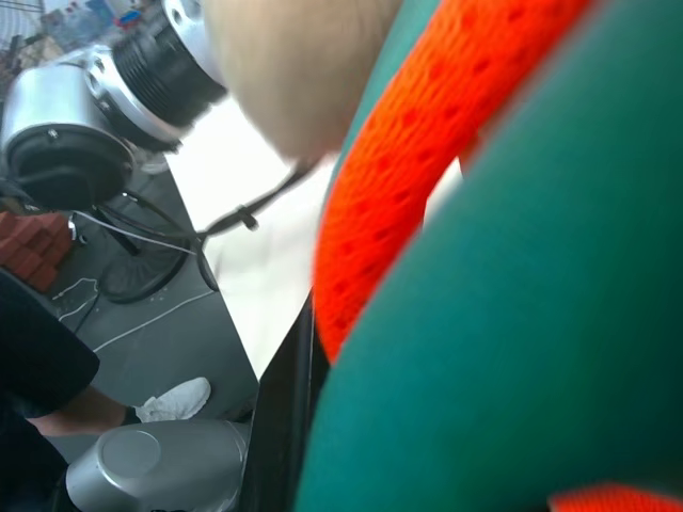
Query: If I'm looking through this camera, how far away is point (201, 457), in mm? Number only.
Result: 376
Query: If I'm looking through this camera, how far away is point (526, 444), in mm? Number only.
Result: 54
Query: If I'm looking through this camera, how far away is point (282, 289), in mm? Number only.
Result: 305
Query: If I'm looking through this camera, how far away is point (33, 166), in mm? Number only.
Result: 204
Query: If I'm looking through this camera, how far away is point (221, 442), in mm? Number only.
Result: 400
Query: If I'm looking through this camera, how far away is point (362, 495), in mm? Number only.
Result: 57
